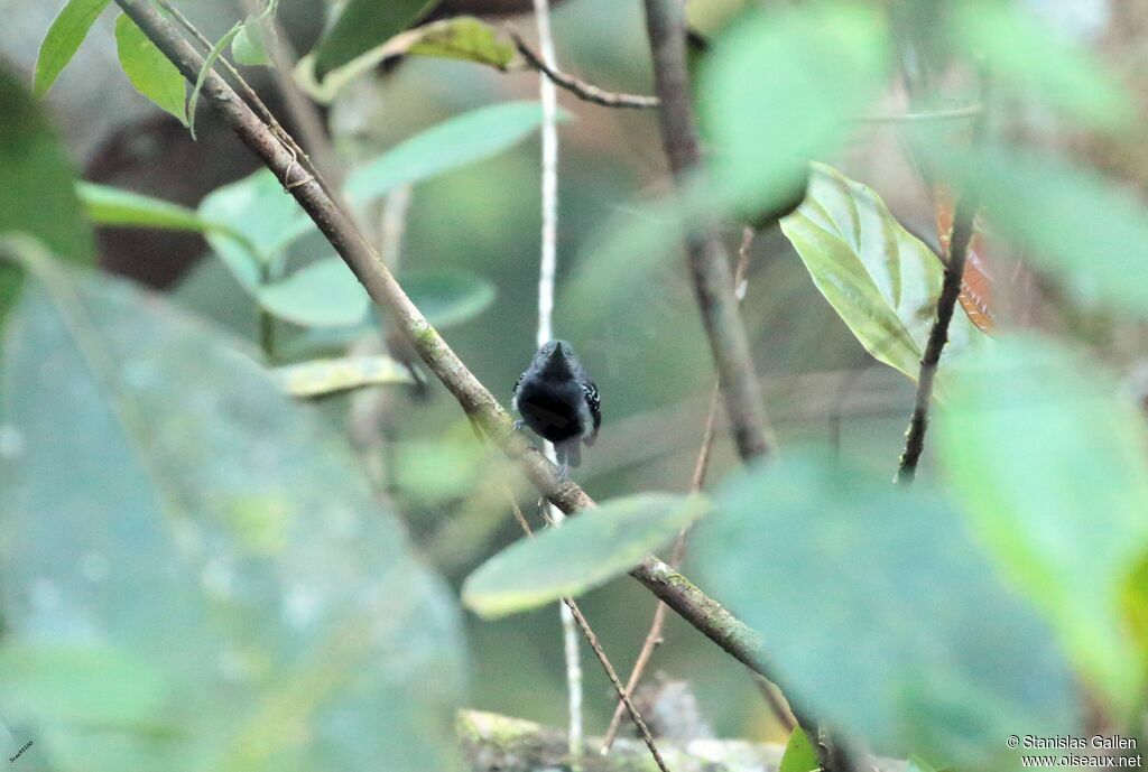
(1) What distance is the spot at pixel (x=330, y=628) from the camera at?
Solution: 71.4 centimeters
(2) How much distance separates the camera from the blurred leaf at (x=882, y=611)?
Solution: 67.9 centimeters
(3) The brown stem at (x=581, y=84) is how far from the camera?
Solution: 131.4 centimeters
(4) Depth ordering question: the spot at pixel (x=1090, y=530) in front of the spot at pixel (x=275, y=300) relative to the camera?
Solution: yes
